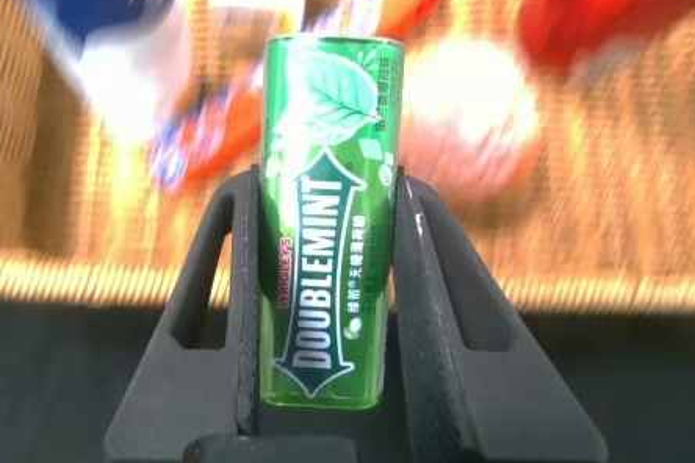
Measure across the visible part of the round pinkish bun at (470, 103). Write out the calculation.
Actual size ≈ 6.7 cm
Endpoints: (470, 39), (470, 202)
Size in pixels = 202 − 39 = 163 px
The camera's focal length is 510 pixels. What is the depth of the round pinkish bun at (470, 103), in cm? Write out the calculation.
Depth = focal length × actual size ÷ size in pixels = 510 × 6.7 ÷ 163 = 21.0 cm
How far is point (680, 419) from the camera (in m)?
0.23
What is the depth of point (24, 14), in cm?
23.6
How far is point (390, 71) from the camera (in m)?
0.11
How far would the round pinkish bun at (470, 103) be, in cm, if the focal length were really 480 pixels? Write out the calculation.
Depth = focal length × actual size ÷ size in pixels = 480 × 6.7 ÷ 163 = 19.7 cm
